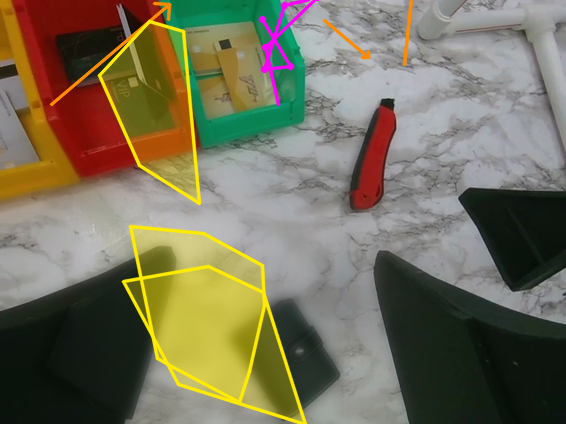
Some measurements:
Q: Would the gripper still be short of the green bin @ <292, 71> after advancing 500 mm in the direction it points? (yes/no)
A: no
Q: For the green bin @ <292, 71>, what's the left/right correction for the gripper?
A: right by 14 mm
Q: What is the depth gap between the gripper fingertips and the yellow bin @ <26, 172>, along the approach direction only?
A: 153 mm
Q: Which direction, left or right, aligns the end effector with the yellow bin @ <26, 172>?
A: left
